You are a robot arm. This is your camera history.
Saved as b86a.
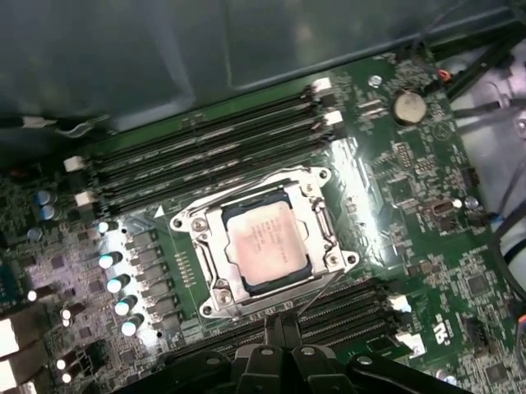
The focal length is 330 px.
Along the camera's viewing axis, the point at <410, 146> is 0.21 m out.
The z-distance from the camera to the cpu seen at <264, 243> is 0.20 m.
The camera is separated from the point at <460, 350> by 0.21 m.
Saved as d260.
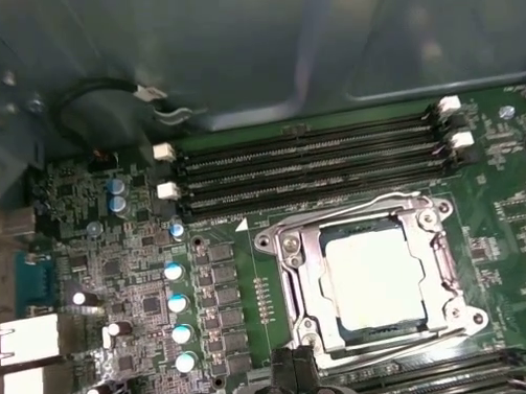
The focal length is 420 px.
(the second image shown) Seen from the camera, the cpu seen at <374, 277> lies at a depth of 0.20 m.
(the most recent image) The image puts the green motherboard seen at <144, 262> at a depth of 0.20 m.
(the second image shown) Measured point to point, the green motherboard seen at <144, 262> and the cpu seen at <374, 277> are 0.11 m apart.
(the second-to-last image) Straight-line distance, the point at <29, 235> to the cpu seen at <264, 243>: 0.14 m.
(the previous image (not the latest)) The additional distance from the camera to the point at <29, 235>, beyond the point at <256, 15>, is 0.06 m.
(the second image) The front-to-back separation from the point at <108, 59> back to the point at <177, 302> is 0.03 m.
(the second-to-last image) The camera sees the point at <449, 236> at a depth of 0.21 m.
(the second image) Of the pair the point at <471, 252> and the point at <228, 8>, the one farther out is the point at <471, 252>.
